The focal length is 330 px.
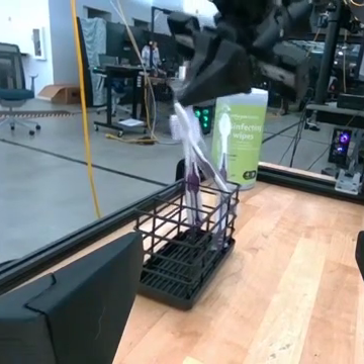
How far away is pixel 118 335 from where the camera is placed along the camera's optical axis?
91 mm

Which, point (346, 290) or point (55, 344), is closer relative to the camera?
point (55, 344)

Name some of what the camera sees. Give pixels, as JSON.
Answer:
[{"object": "clear wrapper", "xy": [191, 163]}]

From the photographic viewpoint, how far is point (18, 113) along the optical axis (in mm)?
5130

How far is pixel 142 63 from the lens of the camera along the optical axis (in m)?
4.012

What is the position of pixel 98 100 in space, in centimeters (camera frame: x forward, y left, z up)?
(490.7, 119.2, 117.9)

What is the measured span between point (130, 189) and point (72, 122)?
274.7cm

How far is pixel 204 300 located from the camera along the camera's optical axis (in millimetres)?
364

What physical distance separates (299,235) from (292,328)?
0.714 feet

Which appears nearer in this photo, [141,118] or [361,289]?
[361,289]

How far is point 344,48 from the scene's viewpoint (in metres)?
1.286

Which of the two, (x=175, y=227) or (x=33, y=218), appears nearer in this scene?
(x=175, y=227)

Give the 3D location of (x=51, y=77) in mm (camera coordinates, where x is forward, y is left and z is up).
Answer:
(5836, 2190, 1781)

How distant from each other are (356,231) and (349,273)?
0.150 metres

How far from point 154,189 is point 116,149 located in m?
1.242

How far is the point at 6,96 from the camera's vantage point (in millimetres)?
4246

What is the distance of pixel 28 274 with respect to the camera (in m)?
0.381

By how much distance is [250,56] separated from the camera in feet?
1.093
